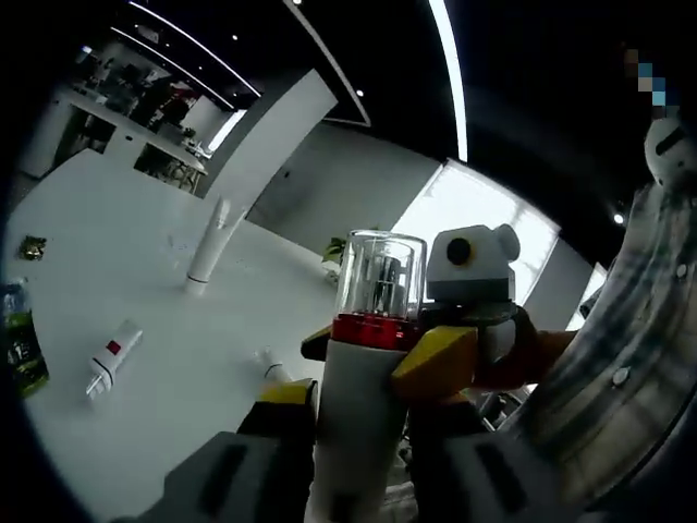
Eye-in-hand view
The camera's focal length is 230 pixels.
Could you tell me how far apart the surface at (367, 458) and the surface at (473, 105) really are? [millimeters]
Straight line: 2656 mm.

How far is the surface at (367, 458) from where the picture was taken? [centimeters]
That's 8.0 cm.

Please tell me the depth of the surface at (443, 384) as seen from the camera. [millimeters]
Approximately 77 mm.

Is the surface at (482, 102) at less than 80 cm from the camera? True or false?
False.

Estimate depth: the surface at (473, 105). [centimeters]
Close to 163.7 cm.

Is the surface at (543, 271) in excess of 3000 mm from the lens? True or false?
False.

